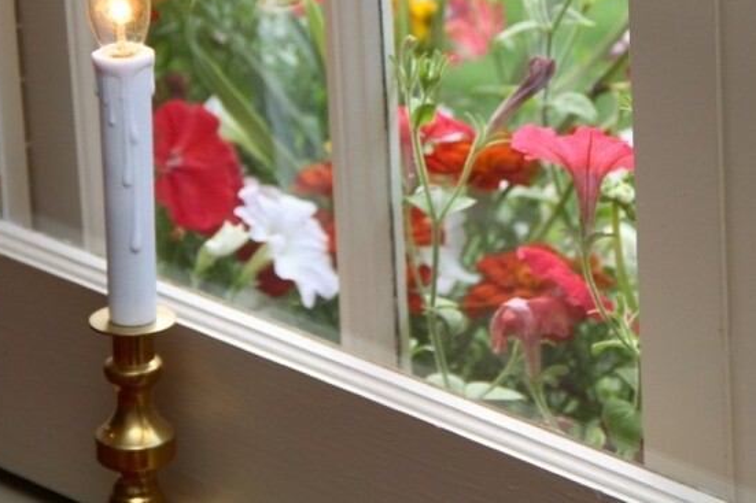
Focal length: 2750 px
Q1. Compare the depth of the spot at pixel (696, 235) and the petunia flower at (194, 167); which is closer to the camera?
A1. the spot at pixel (696, 235)

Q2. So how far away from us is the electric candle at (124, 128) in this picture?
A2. ~1.33 meters

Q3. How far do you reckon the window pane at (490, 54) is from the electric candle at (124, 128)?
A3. ~0.18 meters

